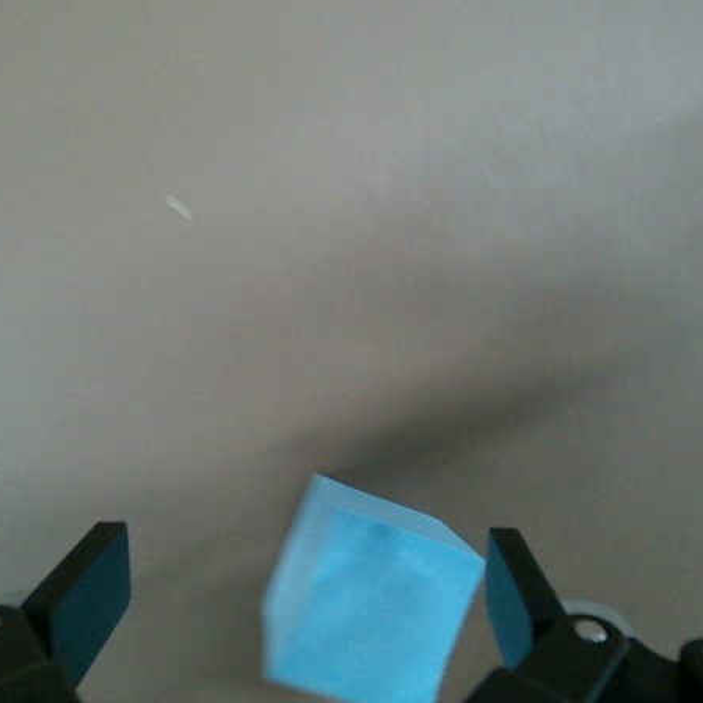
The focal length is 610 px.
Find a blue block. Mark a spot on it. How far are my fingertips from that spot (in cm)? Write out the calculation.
Where the fingertips would meet: pixel (308, 563), depth ≈ 16.4 cm
Blue block: pixel (375, 581), depth ≈ 21.7 cm
Forward = object depth − fingertip depth = 21.7 − 16.4 = 5.3 cm
Right of the fingertips ≈ 2.1 cm
Down from the fingertips ≈ 2.7 cm
Distance = √(forward² + right² + down²) = √(5.3² + 2.1² + 2.7²) = 6.3 cm
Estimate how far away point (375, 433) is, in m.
0.266
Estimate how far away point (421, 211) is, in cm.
27.4
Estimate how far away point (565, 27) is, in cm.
28.8
